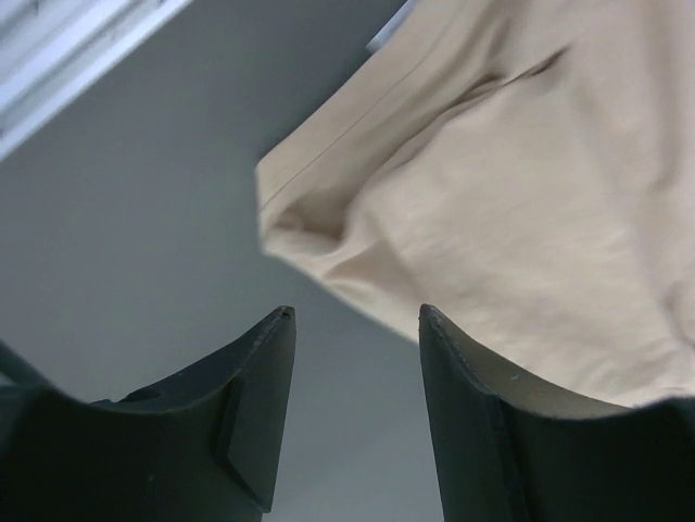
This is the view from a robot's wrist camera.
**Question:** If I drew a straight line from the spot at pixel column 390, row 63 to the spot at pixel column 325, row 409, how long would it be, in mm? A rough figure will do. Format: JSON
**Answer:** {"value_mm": 203}

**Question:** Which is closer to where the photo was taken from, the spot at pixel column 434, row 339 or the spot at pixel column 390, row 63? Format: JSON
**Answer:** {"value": "spot at pixel column 434, row 339"}

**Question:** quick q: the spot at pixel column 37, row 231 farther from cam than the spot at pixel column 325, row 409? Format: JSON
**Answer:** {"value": false}

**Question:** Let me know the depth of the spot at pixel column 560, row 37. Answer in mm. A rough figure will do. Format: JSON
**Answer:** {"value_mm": 183}

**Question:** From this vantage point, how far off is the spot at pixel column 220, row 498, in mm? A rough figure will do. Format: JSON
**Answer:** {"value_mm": 75}

